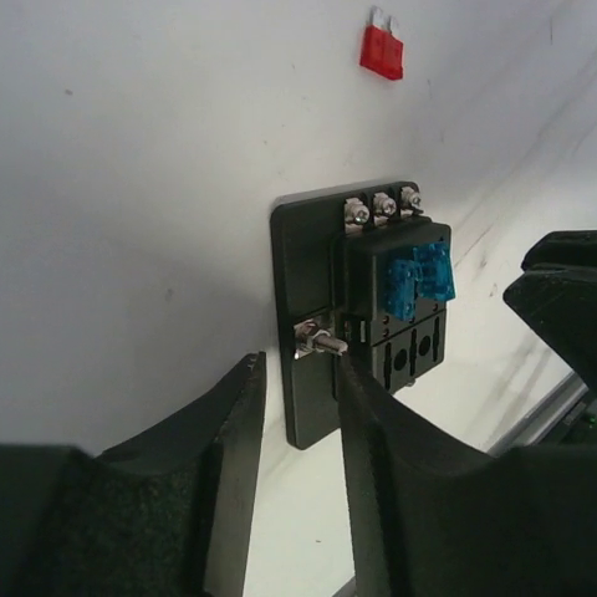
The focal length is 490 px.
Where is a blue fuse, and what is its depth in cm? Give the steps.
Location: (438, 286)
Edge pixels: (430, 244), (439, 300)
Size in pixels = √((439 − 430)² + (300 − 244)²) = 57 px
True size ≈ 1.8 cm
Depth = focal length × true size / size in pixels = 490 × 1.8 / 57 = 15.5 cm
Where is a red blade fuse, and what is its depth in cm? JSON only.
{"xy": [382, 49], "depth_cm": 15.8}
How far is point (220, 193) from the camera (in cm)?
13.2
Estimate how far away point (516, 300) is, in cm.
12.9
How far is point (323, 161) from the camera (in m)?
0.155
